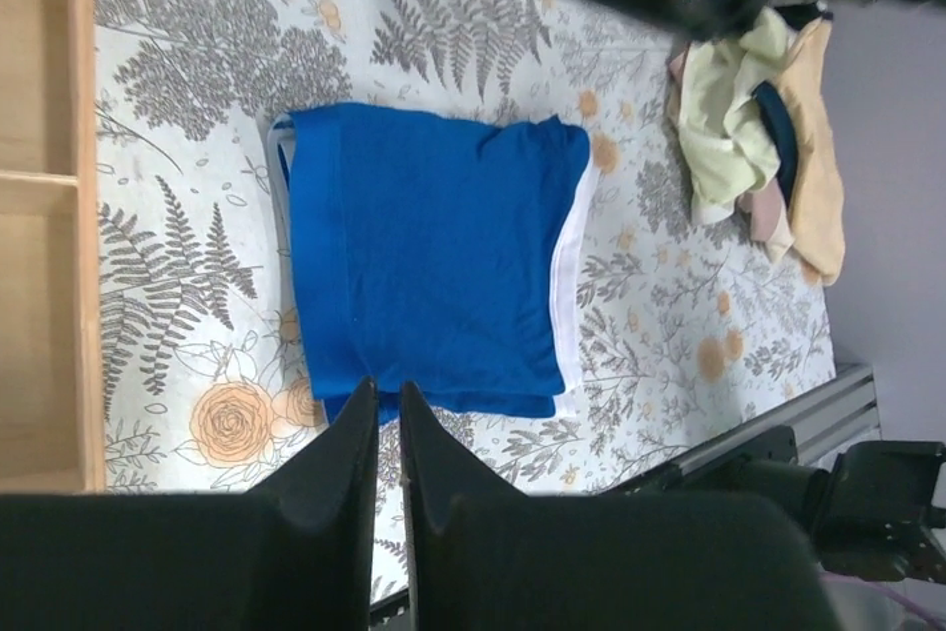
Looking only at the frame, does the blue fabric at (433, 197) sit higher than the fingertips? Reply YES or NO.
YES.
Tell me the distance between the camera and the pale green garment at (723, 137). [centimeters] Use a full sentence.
The range from the camera to the pale green garment is 46.6 centimeters.
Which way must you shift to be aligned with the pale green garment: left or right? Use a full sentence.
For alignment with the pale green garment, the direction of travel is right.
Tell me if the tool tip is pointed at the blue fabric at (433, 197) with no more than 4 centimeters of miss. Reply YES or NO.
NO.
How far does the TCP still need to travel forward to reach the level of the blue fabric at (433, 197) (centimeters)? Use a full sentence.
The along-axis distance from the fingertips to the blue fabric at (433, 197) works out to 18.3 centimeters.
